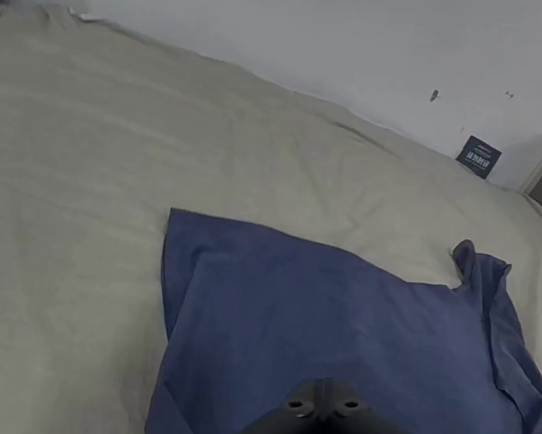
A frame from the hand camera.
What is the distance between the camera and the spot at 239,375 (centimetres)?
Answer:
28.6
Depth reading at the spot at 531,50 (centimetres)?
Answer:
95.2
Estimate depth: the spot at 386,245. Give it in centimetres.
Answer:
52.6
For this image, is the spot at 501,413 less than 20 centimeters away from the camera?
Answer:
no
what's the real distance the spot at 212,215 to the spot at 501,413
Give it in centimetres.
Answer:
44.4
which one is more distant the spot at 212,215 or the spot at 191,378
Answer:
spot at 212,215
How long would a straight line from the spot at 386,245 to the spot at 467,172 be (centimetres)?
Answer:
81.3
